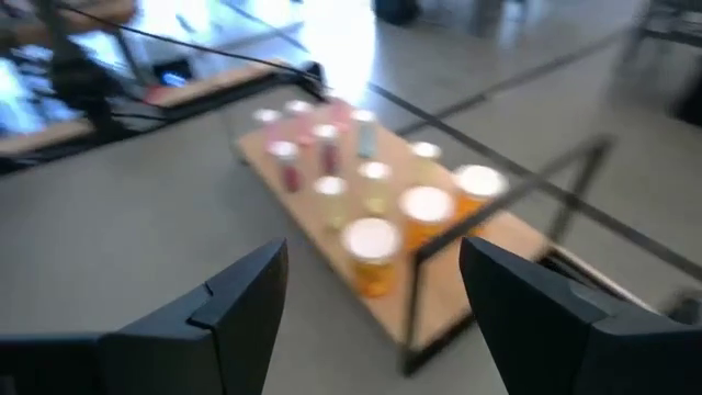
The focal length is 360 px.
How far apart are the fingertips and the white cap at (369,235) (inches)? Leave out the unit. 8.1
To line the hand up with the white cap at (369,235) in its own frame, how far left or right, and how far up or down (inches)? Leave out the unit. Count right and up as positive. [0.3, -3.4]
